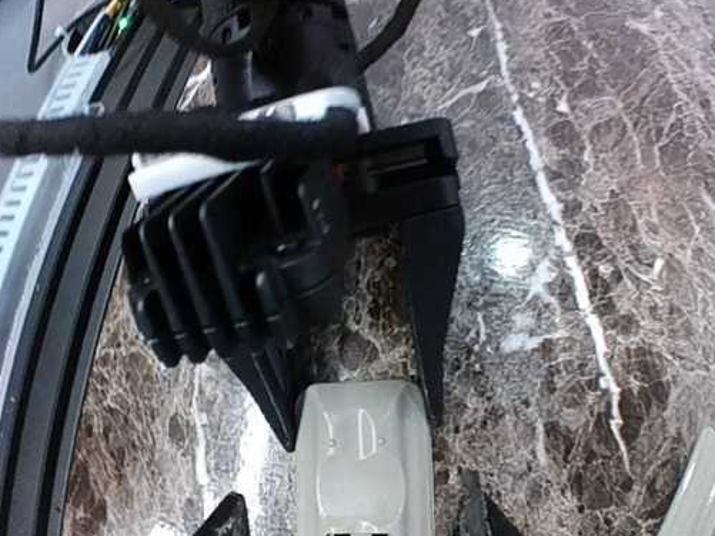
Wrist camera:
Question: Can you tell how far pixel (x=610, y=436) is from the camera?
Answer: 6.5 in.

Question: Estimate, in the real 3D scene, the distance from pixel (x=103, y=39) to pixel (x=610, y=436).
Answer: 16.2 in.

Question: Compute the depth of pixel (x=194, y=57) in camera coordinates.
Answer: 11.1 in.

